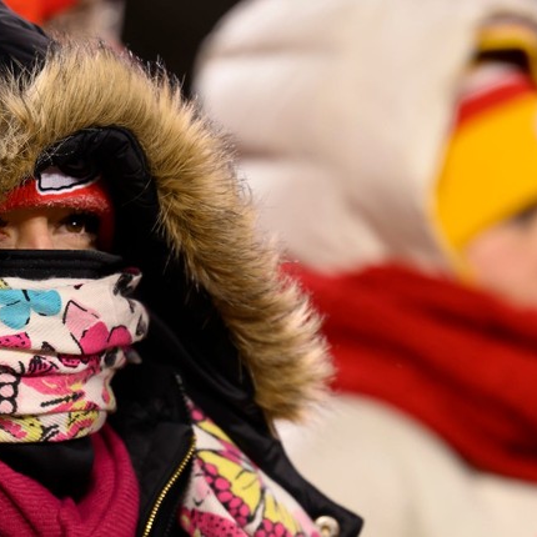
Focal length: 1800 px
For pixel (302, 319) and pixel (505, 232), whose distance to the camera is larger?
A. pixel (505, 232)
B. pixel (302, 319)
A. pixel (505, 232)
Depth to the yellow knit hat at (521, 146), please.
A. 0.85 metres
B. 1.73 metres
B. 1.73 metres
For this image, is pixel (347, 162) less than 0.8 metres away from the camera?
A. Yes
B. No
B. No
So how far away from us is pixel (135, 88) in this picture?
A. 1.18 metres
B. 2.42 metres
C. 0.58 metres
D. 4.95 metres
A. 1.18 metres
What's the 3D distance pixel (505, 232) to the yellow knit hat at (521, 146)?
A. 0.12 metres
B. 0.08 metres
C. 0.06 metres
B. 0.08 metres
